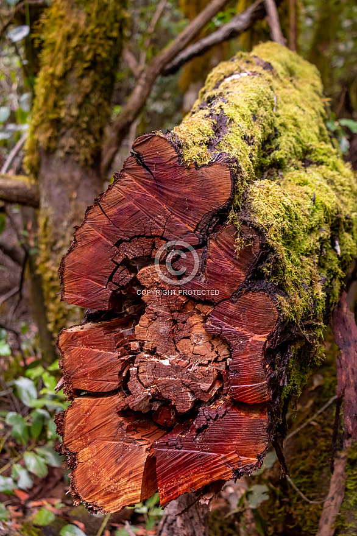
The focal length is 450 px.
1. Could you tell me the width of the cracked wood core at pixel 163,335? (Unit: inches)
10.3
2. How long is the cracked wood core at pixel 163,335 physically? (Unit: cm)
45.0
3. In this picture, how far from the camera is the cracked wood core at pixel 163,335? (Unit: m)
0.584
